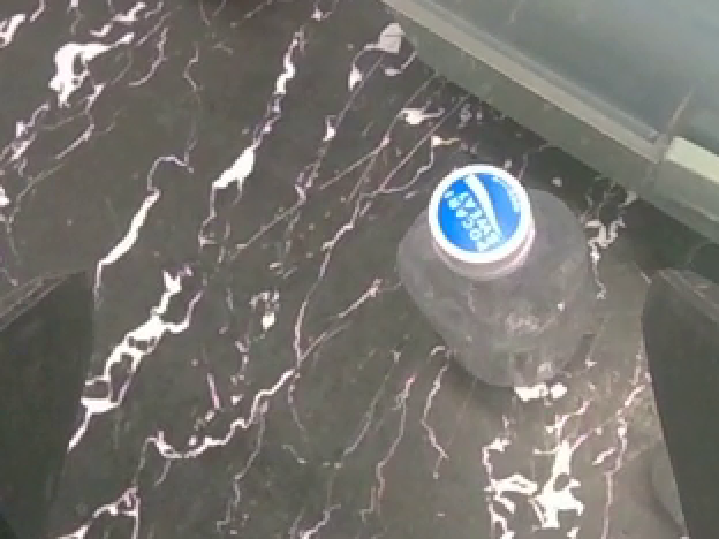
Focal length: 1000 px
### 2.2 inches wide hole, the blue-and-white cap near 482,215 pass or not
yep

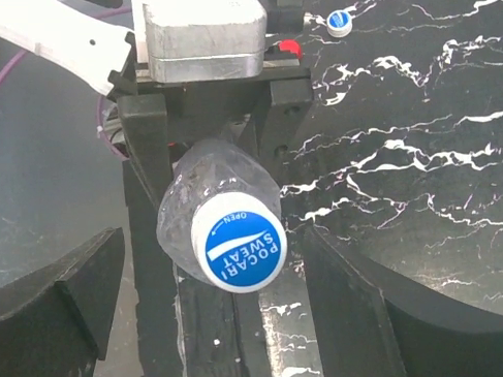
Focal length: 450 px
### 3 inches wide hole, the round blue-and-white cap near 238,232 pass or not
yep

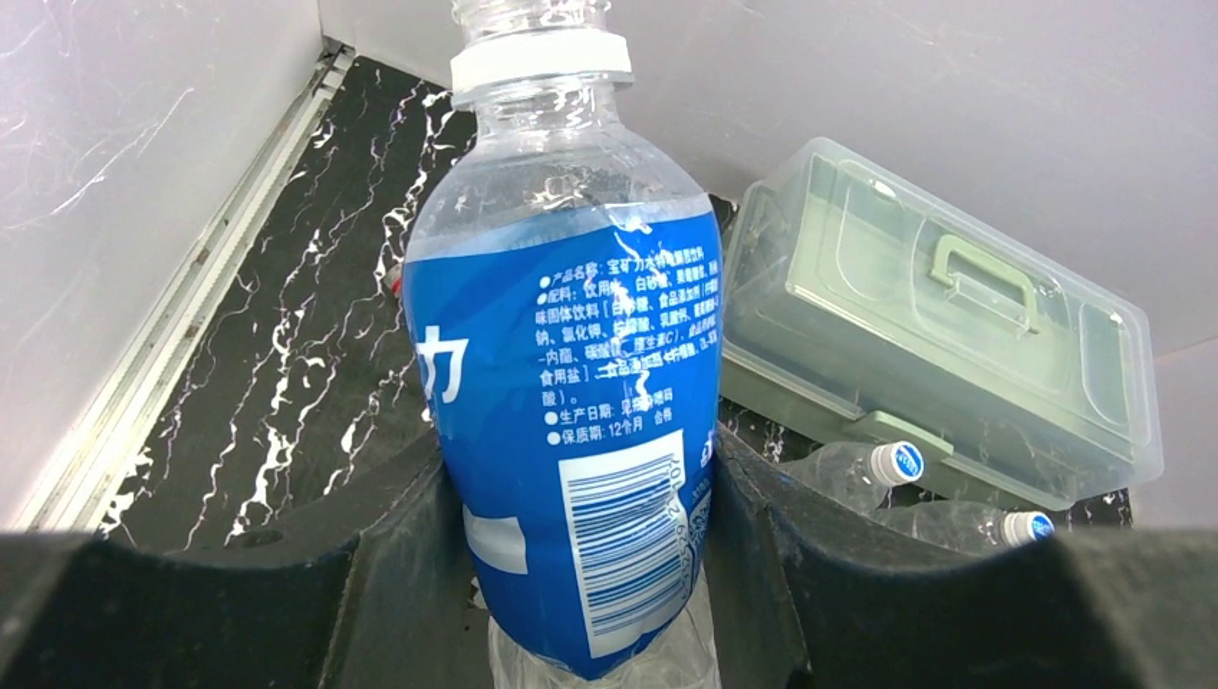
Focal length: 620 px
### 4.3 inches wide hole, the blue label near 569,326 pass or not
yep

